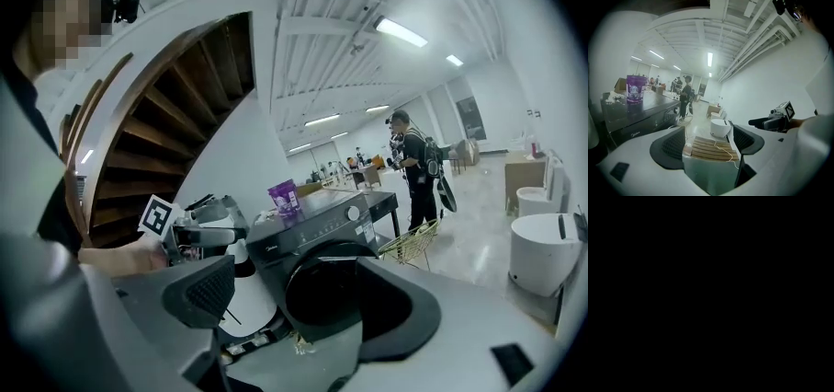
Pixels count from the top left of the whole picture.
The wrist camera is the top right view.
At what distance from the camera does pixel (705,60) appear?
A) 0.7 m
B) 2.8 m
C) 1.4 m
B
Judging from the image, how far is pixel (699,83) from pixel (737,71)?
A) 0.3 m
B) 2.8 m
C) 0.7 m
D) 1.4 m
B
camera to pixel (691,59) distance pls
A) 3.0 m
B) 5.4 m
A
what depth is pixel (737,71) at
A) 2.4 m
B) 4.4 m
A
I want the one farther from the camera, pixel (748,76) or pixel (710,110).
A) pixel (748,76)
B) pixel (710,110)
B
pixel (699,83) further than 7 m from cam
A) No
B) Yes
A
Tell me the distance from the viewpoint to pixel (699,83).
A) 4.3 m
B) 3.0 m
A
